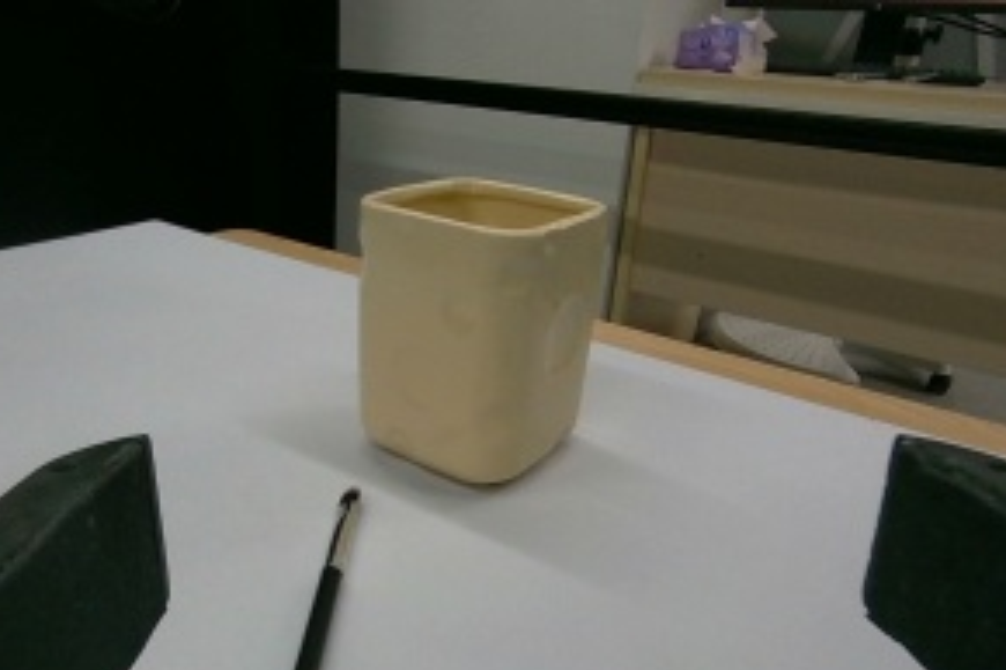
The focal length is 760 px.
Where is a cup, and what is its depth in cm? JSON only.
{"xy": [480, 279], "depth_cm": 26.9}
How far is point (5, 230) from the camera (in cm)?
106.3
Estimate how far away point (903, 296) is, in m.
1.29
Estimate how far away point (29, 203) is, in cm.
108.4
